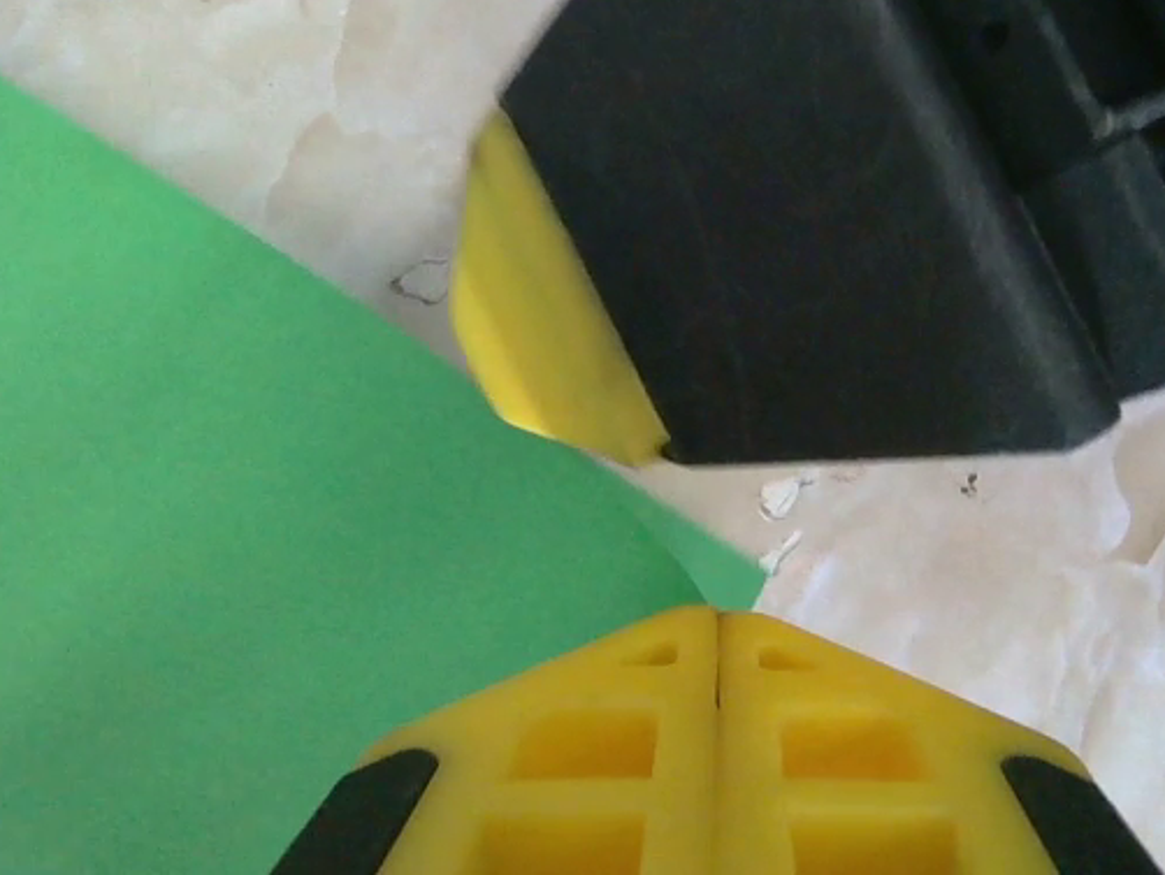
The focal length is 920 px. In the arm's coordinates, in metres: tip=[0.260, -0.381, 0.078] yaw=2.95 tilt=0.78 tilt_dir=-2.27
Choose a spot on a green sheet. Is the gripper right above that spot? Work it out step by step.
Green sheet: at (270, 537)
Going straight down, the gripper lands at: (553, 608)
Gap right in the picture ≈ -0.043 m
Gap up in the picture ≈ 0.011 m
Picture right, in the arm's axes = (cos(yaw), sin(yaw)) = (cos(2.95), sin(2.95)) = (-0.982, 0.190)
Picture up, in the arm's axes = (-sin(yaw), cos(yaw)) = (-0.190, -0.982)
Move = gap right * picture right + gap up * picture up = -0.043 * (-0.982, 0.190) + 0.011 * (-0.190, -0.982) = (0.040, -0.019) m
Target = tip + move = (0.260, -0.381) + (0.040, -0.019) = (0.300, -0.400) m
Length of the move = sqrt(0.040^2 + (-0.019)^2) = 0.044 m
Lined up (within 0.02 m)? 0.044 >= 0.02, so no
